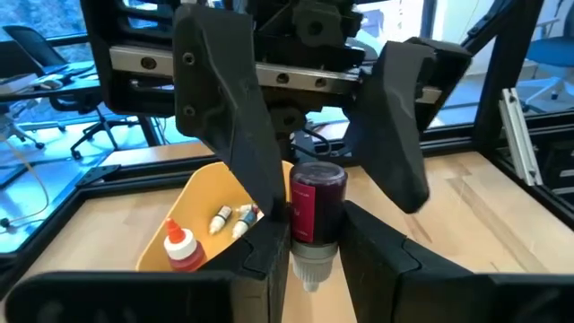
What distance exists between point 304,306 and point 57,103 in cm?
272.7

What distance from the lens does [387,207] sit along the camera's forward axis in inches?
16.38

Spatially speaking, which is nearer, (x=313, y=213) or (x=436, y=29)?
(x=313, y=213)

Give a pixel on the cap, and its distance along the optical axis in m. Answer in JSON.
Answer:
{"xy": [312, 260], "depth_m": 0.092}

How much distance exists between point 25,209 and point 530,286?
2596 millimetres

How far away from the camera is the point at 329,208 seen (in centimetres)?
8.7

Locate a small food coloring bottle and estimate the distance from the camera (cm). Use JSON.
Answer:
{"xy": [316, 199], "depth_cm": 8.5}

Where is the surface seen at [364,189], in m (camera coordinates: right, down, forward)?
(0.117, 0.039, 0.453)

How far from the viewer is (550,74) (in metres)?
2.36

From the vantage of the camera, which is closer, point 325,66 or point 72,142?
point 325,66

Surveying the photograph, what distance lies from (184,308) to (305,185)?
54 mm

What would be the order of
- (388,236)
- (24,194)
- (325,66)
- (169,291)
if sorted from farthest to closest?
(24,194) → (325,66) → (388,236) → (169,291)

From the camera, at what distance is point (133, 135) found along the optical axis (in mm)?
2543

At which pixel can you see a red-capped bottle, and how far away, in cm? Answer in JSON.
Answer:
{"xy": [182, 247], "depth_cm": 26.7}

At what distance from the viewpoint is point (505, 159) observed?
46.8cm

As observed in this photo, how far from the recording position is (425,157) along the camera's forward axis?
50.6 cm

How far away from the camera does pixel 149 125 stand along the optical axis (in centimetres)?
195.1

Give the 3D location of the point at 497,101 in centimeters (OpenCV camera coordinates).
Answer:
(32.8, -9.9, 45.5)

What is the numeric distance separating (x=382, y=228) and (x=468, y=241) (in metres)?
0.34

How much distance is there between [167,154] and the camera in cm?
59.1
